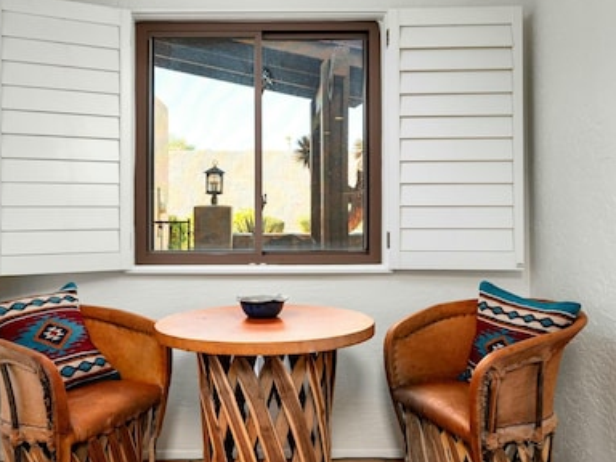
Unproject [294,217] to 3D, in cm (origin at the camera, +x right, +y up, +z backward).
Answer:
(-8, 7, -306)

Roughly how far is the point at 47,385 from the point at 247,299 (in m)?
0.78

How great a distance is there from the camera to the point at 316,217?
10.1 feet

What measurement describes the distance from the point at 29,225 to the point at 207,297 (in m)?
0.91

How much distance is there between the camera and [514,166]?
286cm

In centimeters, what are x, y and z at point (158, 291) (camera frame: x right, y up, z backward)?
(-75, -30, -286)

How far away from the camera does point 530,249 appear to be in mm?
2974

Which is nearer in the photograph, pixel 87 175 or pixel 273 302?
pixel 273 302

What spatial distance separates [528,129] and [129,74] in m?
1.98

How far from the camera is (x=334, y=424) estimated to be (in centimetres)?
296

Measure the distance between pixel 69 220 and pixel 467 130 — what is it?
6.34 ft

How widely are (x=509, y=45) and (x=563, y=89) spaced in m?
0.37

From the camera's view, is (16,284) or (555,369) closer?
(555,369)

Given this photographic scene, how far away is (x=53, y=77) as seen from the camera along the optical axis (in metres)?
2.60

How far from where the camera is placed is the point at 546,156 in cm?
280

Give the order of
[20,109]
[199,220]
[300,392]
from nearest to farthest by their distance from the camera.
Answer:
1. [300,392]
2. [20,109]
3. [199,220]

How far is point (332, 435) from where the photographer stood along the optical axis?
9.73 ft

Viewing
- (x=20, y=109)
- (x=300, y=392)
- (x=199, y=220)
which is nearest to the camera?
(x=300, y=392)

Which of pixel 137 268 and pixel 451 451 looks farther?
pixel 137 268

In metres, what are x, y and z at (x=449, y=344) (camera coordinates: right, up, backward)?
(0.60, -0.48, -2.57)

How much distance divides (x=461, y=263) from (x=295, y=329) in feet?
3.78

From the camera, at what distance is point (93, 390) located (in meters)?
2.22

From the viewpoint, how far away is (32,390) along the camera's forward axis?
6.16 ft
